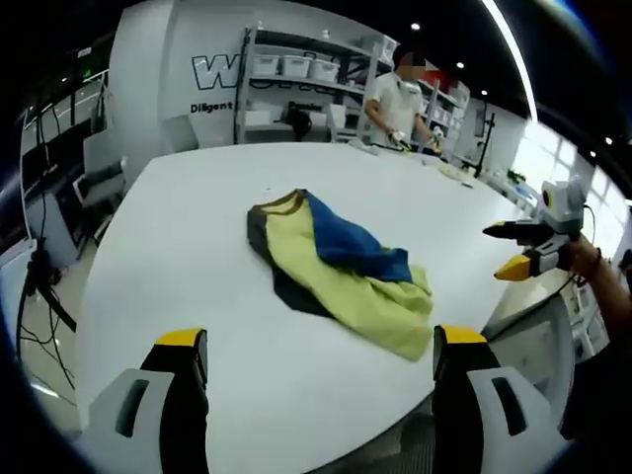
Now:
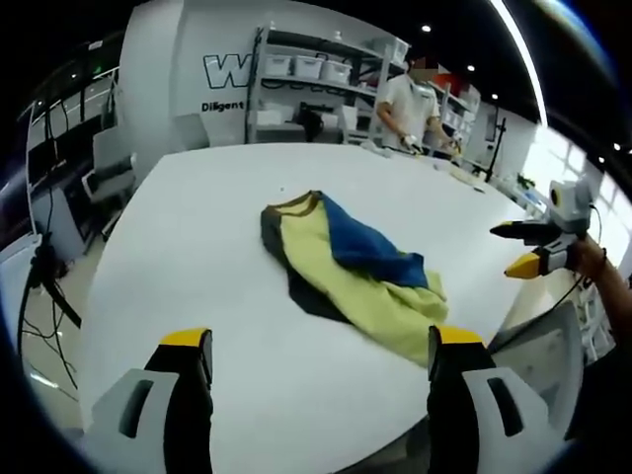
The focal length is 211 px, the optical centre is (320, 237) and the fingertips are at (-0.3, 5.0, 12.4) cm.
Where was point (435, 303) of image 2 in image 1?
[419, 297]
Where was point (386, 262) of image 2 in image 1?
[370, 258]
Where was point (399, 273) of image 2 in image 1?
[383, 268]
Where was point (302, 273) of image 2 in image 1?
[287, 270]
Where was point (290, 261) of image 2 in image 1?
[275, 259]
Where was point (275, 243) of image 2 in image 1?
[260, 242]
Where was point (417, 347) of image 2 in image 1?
[402, 340]
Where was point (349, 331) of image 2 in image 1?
[334, 326]
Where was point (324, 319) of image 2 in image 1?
[309, 315]
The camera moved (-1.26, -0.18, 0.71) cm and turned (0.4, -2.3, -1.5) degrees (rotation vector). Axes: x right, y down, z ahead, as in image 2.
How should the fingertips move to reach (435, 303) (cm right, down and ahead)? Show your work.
Same point in image 1: (419, 297)
Lens distortion: too large to triangulate
Estimated depth ≈ 27.5 cm
Right of the camera ≈ 17.6 cm
Down from the camera ≈ 10.1 cm
Offset = (right, down, depth) - fingertips = (17.6, 10.1, 27.5) - (-0.3, 5.0, 12.4) = (17.9, 5.1, 15.1) cm
Between the fingers? no
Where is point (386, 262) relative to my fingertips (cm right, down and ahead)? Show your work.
Same point in image 1: (370, 258)
Lens distortion: small
Without the rotation = (370, 258) rotated by (-0.4, 2.3, 1.5) degrees = (378, 261)
Parallax in x = 378 - 386 = -8 px, too small to triangulate
Estimated depth ≈ 33.0 cm
Right of the camera ≈ 10.7 cm
Down from the camera ≈ 4.1 cm
Offset = (right, down, depth) - fingertips = (10.7, 4.1, 33.0) - (-0.3, 5.0, 12.4) = (11.0, -0.9, 20.6) cm
Between the fingers? no
